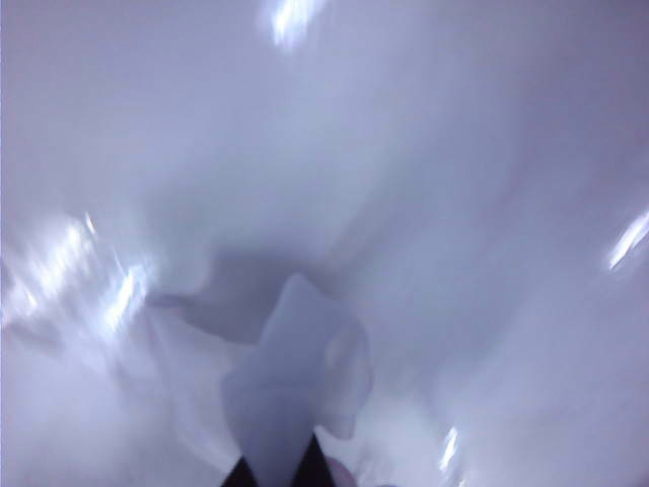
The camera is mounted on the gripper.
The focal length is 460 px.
**Question:** Could you tell me how far apart pixel <378, 182> and pixel <173, 192> really are?
**Answer:** About 6.4 cm

**Question:** What distance is there between pixel <494, 49> and pixel <557, 434>?
**Answer:** About 13.8 cm

**Question:** What's the z-distance of pixel <173, 192> from the camera?
**Answer:** About 14.5 cm

**Question:** how far away is pixel <557, 434> from the camera in this shot
**Answer:** About 17.2 cm

**Question:** what is distance of pixel <495, 334> to the camera
**Answer:** About 15.9 cm

**Question:** I'm wondering how far pixel <455, 153> is from pixel <315, 118>.
**Answer:** About 4.4 cm

**Question:** For this image, determine the depth of pixel <494, 49>.
**Answer:** About 13.2 cm

**Question:** How far off is pixel <378, 182> from whoever took this picture?
**Answer:** About 14.3 cm

